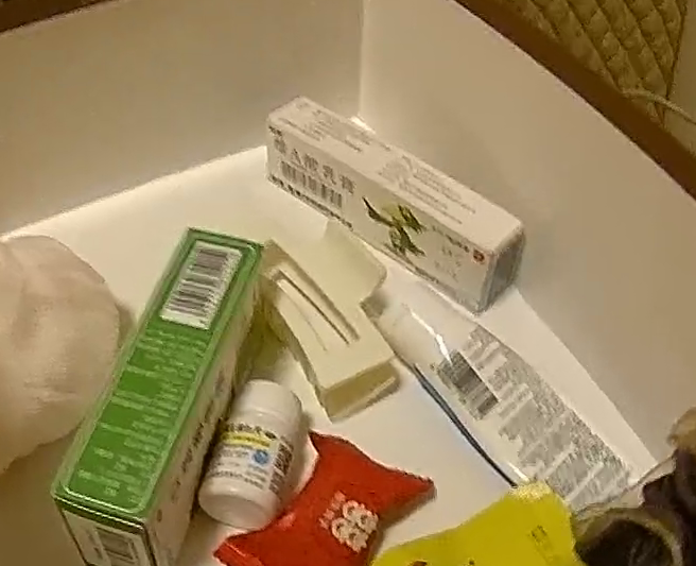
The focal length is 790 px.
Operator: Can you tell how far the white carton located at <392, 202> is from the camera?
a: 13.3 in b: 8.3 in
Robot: a
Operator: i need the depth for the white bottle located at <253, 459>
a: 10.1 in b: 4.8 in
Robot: a
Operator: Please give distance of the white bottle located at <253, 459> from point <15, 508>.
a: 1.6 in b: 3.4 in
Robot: b
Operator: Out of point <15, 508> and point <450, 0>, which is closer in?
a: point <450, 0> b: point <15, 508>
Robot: b
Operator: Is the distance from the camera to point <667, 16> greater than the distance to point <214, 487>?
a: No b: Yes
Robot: b
